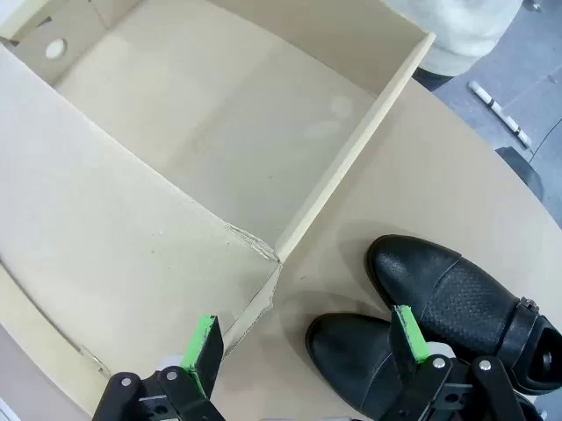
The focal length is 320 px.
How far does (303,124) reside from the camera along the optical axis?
300 mm

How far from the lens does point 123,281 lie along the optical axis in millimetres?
185

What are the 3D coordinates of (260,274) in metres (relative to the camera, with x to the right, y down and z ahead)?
(-0.010, 0.029, 0.160)

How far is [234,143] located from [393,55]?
0.17 metres

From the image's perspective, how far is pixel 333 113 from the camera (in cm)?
30.5

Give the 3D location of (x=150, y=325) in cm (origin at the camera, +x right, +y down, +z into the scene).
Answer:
(-8.6, 7.1, 19.2)

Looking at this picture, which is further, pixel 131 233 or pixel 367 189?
pixel 367 189

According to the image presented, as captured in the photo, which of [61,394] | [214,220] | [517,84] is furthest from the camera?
[517,84]

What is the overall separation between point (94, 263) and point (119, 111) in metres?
0.18

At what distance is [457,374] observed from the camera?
8.4cm

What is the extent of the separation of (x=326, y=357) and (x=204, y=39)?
34.0cm

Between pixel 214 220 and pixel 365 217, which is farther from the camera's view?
pixel 365 217

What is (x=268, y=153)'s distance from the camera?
293mm

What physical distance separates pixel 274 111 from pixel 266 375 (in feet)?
0.81

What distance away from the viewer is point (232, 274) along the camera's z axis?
0.535ft

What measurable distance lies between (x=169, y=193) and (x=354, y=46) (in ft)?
0.73

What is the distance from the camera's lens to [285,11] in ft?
0.90

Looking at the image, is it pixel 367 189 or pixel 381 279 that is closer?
pixel 381 279

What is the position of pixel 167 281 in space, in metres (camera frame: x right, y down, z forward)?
(-0.065, 0.036, 0.175)

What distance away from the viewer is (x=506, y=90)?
1.44 meters

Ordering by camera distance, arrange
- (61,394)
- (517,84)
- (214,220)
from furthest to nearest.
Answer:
(517,84), (61,394), (214,220)

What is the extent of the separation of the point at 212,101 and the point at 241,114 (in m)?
0.03

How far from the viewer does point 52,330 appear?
0.24m
